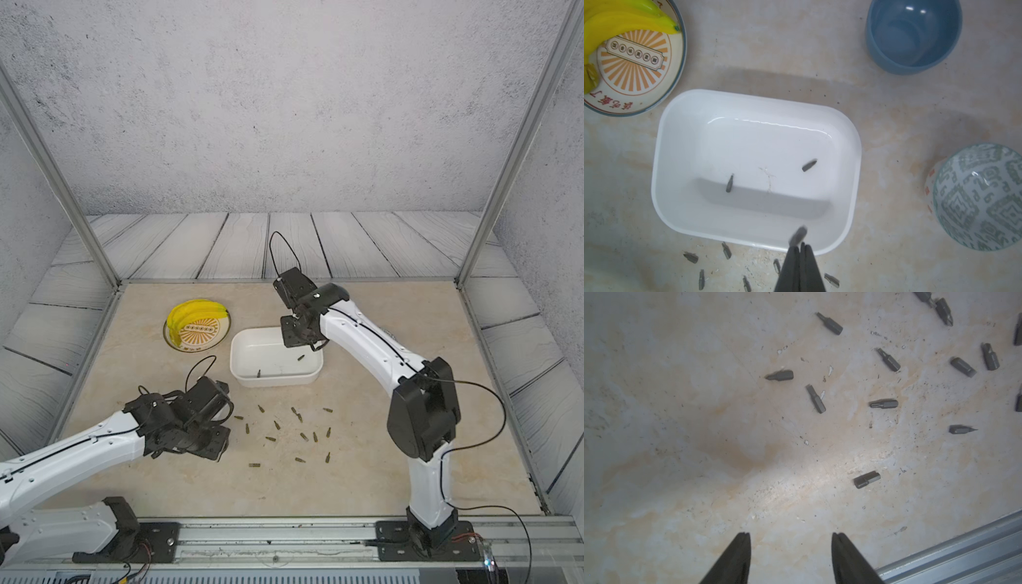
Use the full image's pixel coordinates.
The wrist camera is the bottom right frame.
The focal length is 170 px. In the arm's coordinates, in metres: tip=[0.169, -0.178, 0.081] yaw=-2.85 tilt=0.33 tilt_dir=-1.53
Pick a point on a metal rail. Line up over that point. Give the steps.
Metal rail: pixel (958, 548)
Spot straight below the gripper: (777, 482)
Offset right in the picture: about 0.203 m
Offset up in the picture: about -0.079 m
Picture right, in the arm's axes = (cos(yaw), sin(yaw)) = (cos(-2.85), sin(-2.85)) = (-0.958, -0.287)
Picture up, in the arm's axes = (-sin(yaw), cos(yaw)) = (0.287, -0.958)
Move = offset right * picture right + offset up * picture up = 0.203 * (-0.958, -0.287) + (-0.079) * (0.287, -0.958) = (-0.217, 0.017) m
Target = tip + move = (0.169, -0.178) + (-0.217, 0.017) = (-0.048, -0.161) m
Distance to move = sqrt((-0.217)^2 + 0.017^2) = 0.218 m
Lined up before moving (within 0.02 m)? 0.218 >= 0.02, so no
